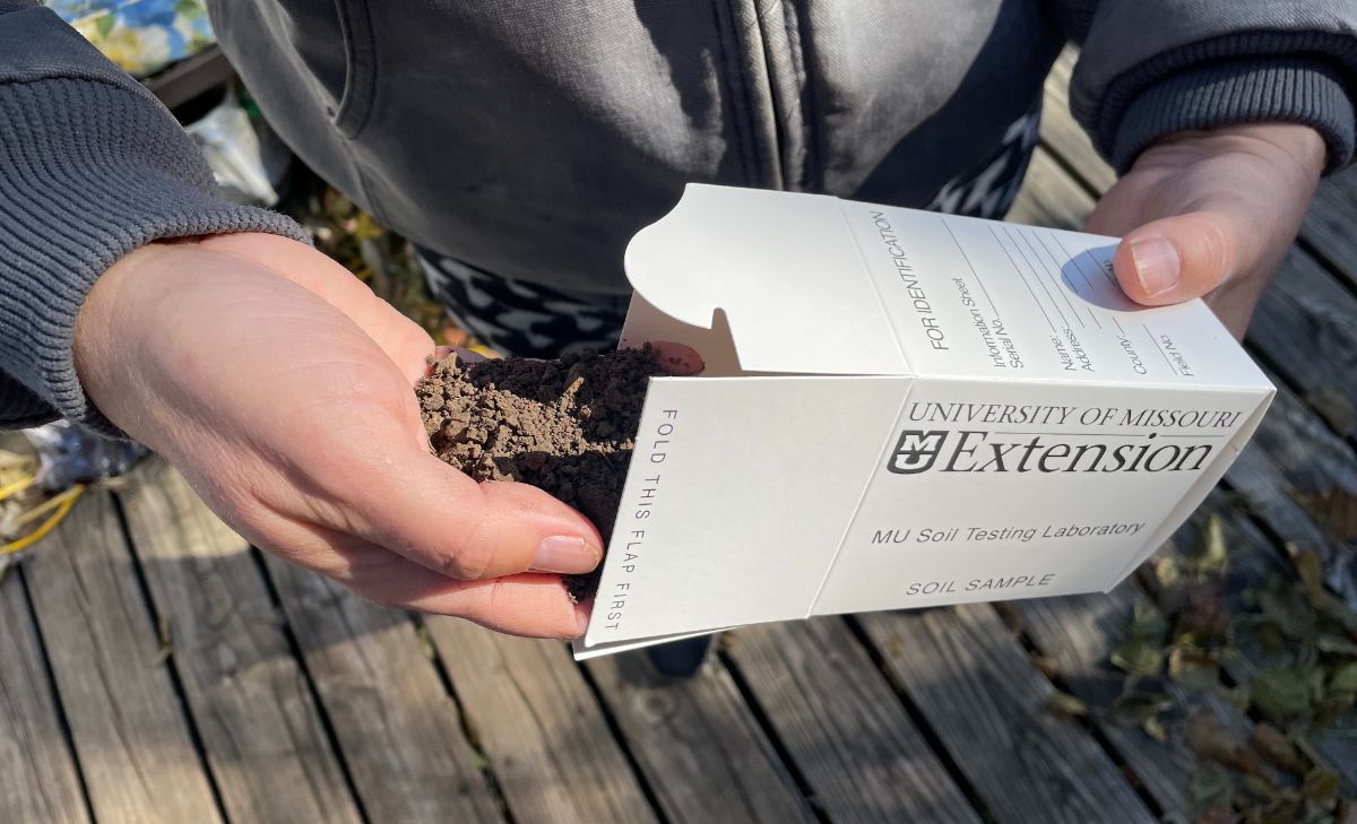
A string stretched from the spot at pixel (779,372) to the soil sample box at (901,417) would measure 39 millimetres.
The camera's distance to the soil sample box at (901,417) comes out to 322 millimetres.
The spot at pixel (875,570) is at a depth of 376 millimetres.
